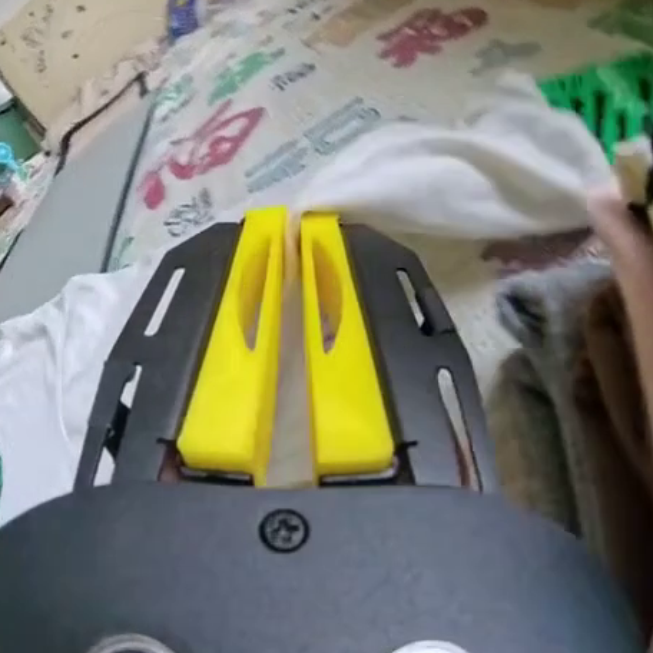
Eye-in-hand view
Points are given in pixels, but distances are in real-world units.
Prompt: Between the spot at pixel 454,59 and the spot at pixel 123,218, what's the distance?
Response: 59.5 cm

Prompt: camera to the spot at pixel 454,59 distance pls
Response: 41.8 cm

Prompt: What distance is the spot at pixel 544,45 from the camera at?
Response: 34.9 cm

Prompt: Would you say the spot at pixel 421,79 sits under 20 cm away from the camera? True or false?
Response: False

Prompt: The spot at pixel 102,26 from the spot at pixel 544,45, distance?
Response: 262.8 cm

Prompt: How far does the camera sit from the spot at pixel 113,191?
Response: 76.3 cm

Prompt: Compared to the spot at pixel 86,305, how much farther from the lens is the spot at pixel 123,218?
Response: 12.2 cm

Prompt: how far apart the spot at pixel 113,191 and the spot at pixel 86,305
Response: 38.0 cm

